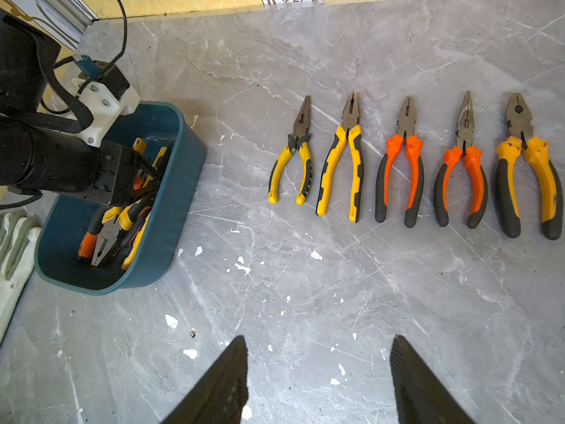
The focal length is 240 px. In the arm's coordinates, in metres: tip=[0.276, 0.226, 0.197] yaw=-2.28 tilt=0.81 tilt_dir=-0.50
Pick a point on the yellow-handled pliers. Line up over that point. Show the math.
Yellow-handled pliers: pixel (298, 139)
Spot straight below the gripper: (350, 318)
Offset right in the image ~ -0.063 m
Offset up in the image ~ 0.218 m
Image right, in the arm's axes = (cos(yaw), sin(yaw)) = (cos(-2.28), sin(-2.28)) = (-0.651, -0.759)
Image up, in the arm's axes = (-sin(yaw), cos(yaw)) = (0.759, -0.651)
Move = offset right * image right + offset up * image up = -0.063 * (-0.651, -0.759) + 0.218 * (0.759, -0.651) = (0.206, -0.094) m
New position = tip + move = (0.276, 0.226) + (0.206, -0.094) = (0.482, 0.132) m
Distance to move = sqrt(0.206**2 + (-0.094)**2) = 0.226 m
Lined up already (within 0.02 m)? 0.226 >= 0.02, so no
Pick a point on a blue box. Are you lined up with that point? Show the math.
Blue box: pixel (155, 122)
Spot straight below the gripper: (350, 318)
Offset right in the image ~ -0.296 m
Offset up in the image ~ 0.264 m
Image right, in the arm's axes = (cos(yaw), sin(yaw)) = (cos(-2.28), sin(-2.28)) = (-0.651, -0.759)
Image up, in the arm's axes = (-sin(yaw), cos(yaw)) = (0.759, -0.651)
Move = offset right * image right + offset up * image up = -0.296 * (-0.651, -0.759) + 0.264 * (0.759, -0.651) = (0.393, 0.053) m
New position = tip + move = (0.276, 0.226) + (0.393, 0.053) = (0.669, 0.279) m
Distance to move = sqrt(0.393**2 + 0.053**2) = 0.397 m
Lined up (within 0.02 m)? 0.397 >= 0.02, so no
